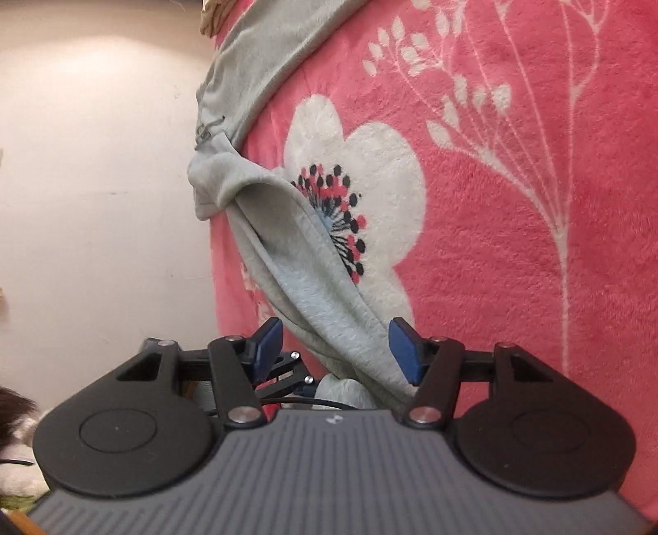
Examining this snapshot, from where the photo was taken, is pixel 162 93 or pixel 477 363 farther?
pixel 162 93

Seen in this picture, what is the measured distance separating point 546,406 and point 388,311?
0.179m

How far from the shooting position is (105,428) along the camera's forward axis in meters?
0.047

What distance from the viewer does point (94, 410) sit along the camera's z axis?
51mm

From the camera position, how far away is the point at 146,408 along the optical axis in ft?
0.186

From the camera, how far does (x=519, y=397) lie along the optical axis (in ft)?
0.201

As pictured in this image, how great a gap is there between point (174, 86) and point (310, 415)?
58.49 inches

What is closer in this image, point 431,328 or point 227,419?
point 227,419

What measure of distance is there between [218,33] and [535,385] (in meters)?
0.874

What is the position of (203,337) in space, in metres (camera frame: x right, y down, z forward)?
(-0.521, 0.245, 1.124)

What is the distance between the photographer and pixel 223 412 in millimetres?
60

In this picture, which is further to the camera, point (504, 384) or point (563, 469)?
point (504, 384)

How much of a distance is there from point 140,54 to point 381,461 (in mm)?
1596

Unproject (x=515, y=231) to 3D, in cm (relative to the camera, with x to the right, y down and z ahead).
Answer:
(10.4, -2.6, 15.4)

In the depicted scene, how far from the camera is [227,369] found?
7.7cm

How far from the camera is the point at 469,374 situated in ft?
0.277

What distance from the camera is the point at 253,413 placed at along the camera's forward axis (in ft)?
0.199
